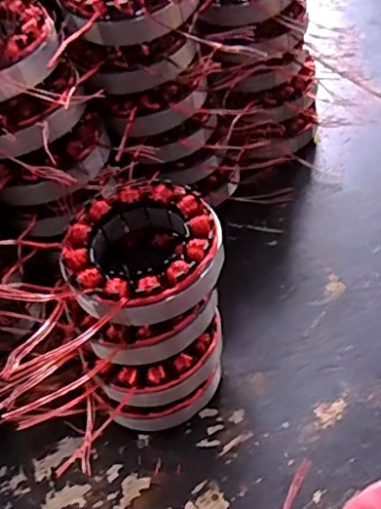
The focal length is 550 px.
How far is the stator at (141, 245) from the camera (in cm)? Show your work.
Opposite edges: (60, 253), (223, 253)
Real span ≈ 9.1 cm
Span in pixels = 223 − 60 = 163 px
Distance from the camera = focal length × real span / span in pixels = 550 × 9.1 / 163 = 30.7 cm
